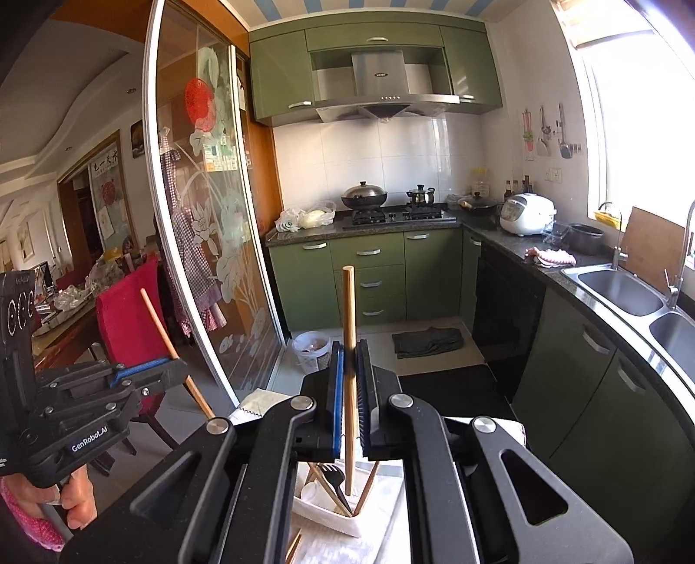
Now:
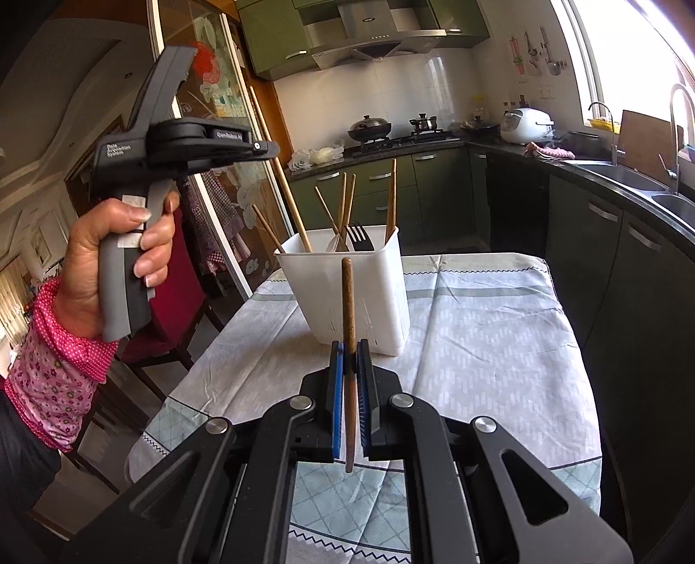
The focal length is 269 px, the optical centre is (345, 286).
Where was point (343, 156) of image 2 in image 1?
[333, 222]
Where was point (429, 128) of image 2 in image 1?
[425, 203]
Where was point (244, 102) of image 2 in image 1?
[237, 152]
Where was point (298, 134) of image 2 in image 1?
[290, 191]
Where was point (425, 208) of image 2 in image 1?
[410, 288]
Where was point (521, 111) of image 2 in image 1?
[526, 199]
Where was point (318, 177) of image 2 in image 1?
[304, 245]
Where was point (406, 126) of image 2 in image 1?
[402, 196]
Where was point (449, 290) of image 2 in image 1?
hidden
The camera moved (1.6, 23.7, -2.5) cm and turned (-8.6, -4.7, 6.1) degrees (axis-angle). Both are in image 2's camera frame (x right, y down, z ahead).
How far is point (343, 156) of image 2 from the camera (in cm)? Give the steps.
Match in image 1: (333, 222)
Lens distortion: too large to triangulate
Depth ≈ 180.3 cm
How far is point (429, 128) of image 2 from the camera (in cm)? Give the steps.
Match in image 1: (425, 203)
Lens distortion: too large to triangulate
Depth ≈ 164.3 cm
